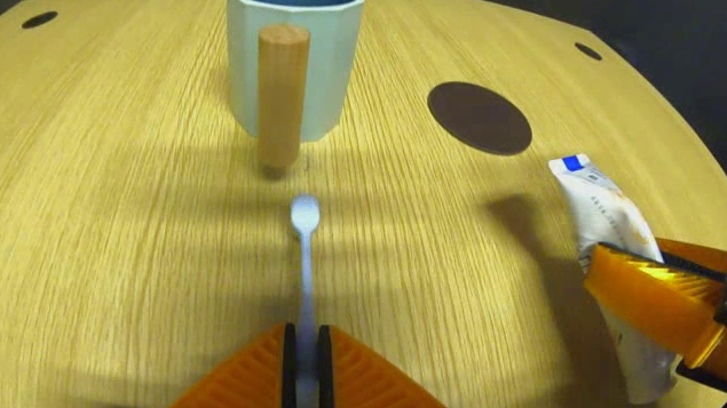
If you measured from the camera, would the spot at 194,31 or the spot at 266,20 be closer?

The spot at 266,20.

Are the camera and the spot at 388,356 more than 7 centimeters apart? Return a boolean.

True

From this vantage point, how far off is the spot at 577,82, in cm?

~35.4 centimeters.

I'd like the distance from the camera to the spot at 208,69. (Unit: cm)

~24.2 centimeters.

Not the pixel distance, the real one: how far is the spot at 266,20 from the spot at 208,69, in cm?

~12.1 centimeters.

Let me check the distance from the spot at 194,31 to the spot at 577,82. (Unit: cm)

~40.0 centimeters.

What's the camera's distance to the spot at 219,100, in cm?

~22.2 centimeters.

